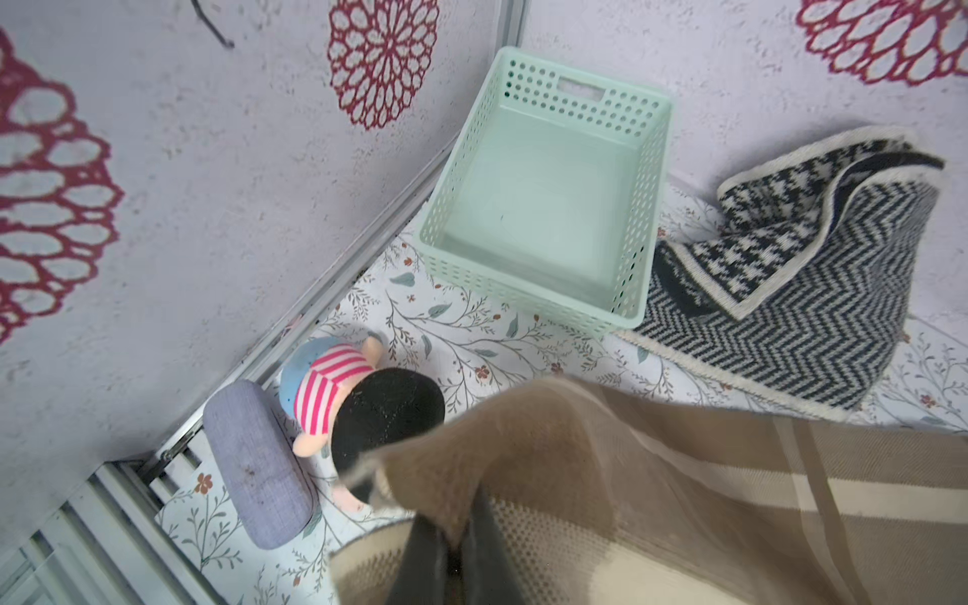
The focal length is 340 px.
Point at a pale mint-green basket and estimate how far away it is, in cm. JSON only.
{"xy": [528, 294], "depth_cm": 36.2}
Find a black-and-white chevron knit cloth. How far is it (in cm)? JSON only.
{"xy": [785, 294], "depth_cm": 37.2}
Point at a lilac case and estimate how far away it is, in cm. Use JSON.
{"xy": [256, 466], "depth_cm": 32.8}
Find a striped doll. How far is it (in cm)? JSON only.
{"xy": [336, 388], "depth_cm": 32.1}
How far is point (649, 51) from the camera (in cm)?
44.7
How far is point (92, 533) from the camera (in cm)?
33.8
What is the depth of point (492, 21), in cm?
50.7
